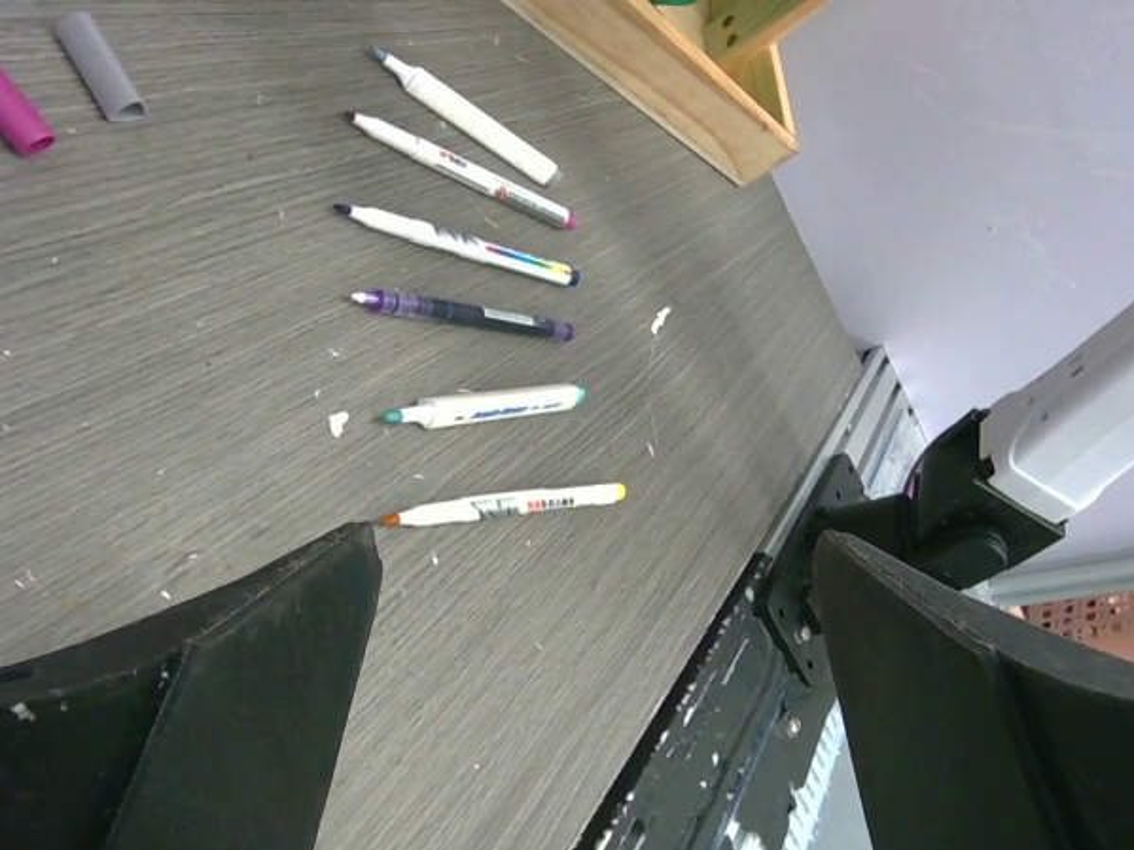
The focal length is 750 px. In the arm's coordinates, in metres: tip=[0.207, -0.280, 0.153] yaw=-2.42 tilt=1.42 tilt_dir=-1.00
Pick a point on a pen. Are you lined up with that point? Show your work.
Pen: pixel (440, 159)
Where the gripper would land if lowered straight down: (282, 646)
Gap right in the picture ≈ 0.018 m
Gap up in the picture ≈ 0.220 m
Picture right, in the arm's axes = (cos(yaw), sin(yaw)) = (cos(-2.42), sin(-2.42)) = (-0.751, -0.661)
Picture up, in the arm's axes = (-sin(yaw), cos(yaw)) = (0.661, -0.751)
Move = gap right · picture right + gap up · picture up = 0.018 · (-0.751, -0.661) + 0.220 · (0.661, -0.751) = (0.132, -0.177) m
Goal = tip + move = (0.207, -0.280) + (0.132, -0.177) = (0.339, -0.457) m
Length of the move = √(0.132² + (-0.177)²) = 0.221 m
Lined up (within 0.02 m)? 0.221 ≥ 0.02, so no
